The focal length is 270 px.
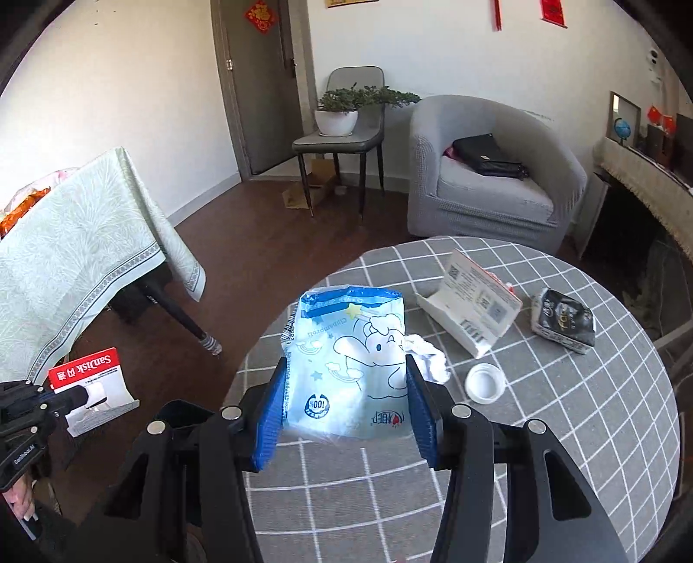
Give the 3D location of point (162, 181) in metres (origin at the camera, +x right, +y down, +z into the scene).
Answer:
(-1.300, -0.786, 1.434)

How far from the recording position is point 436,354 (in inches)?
6.14

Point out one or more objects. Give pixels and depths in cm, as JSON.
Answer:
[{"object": "blue pouch", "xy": [348, 364], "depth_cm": 11.4}]

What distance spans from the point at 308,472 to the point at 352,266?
0.203 metres

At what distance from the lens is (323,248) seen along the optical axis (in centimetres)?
122.4

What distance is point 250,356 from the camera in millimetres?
212

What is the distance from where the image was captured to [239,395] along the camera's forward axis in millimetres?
185

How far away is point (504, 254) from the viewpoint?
284mm

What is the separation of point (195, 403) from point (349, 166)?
62.23 inches

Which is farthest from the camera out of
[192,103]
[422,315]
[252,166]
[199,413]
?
[252,166]

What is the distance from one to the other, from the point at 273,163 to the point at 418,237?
1.798 m

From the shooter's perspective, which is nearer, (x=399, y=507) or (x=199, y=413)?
(x=399, y=507)

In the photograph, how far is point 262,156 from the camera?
2153mm

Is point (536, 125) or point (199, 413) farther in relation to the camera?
point (536, 125)

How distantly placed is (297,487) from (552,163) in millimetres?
1209

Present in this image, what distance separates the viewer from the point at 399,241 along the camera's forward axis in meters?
1.216

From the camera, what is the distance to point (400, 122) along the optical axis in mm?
1250

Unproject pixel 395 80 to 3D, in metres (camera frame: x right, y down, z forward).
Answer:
(0.275, -1.167, 1.107)
